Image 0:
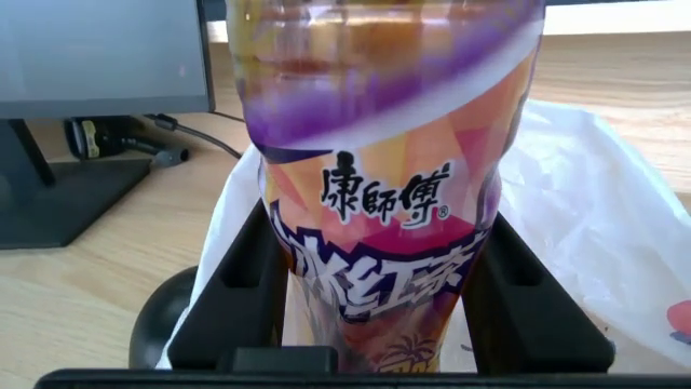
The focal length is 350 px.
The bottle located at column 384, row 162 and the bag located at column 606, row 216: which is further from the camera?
The bag

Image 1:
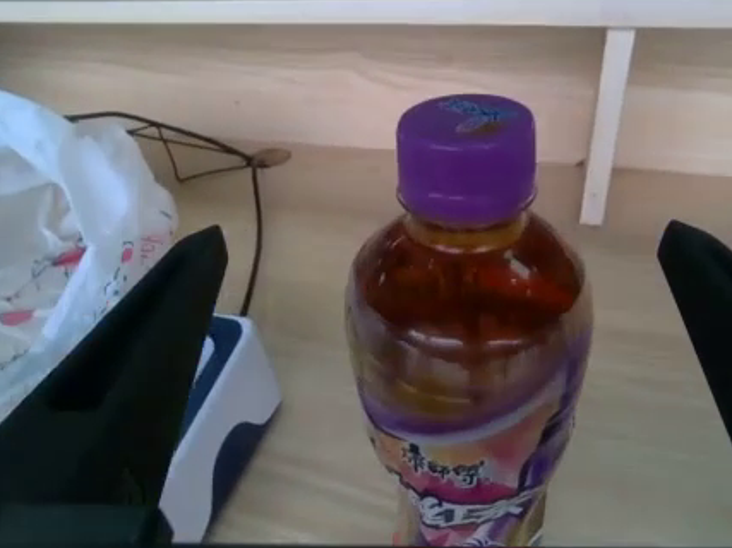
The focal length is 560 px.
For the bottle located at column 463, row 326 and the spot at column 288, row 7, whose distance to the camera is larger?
The spot at column 288, row 7

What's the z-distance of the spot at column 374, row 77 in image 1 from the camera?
Approximately 560 millimetres

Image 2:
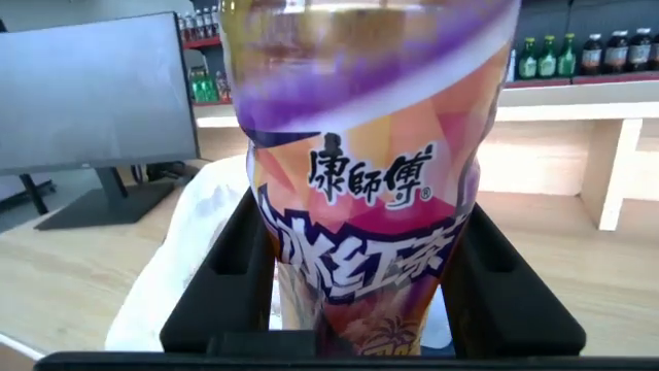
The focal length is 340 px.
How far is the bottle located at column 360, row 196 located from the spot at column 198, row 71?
Approximately 2455 millimetres

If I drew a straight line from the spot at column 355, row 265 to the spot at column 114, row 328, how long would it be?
Approximately 405 millimetres

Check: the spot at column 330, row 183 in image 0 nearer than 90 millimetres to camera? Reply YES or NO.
YES

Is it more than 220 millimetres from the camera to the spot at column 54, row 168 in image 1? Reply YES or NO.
YES

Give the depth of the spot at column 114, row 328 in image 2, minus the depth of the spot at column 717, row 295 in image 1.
280 millimetres

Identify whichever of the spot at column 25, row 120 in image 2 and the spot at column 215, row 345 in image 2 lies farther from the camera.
The spot at column 25, row 120 in image 2

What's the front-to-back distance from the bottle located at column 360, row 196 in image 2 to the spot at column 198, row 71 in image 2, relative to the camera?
Approximately 2170 millimetres

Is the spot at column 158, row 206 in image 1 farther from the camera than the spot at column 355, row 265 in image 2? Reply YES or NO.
YES

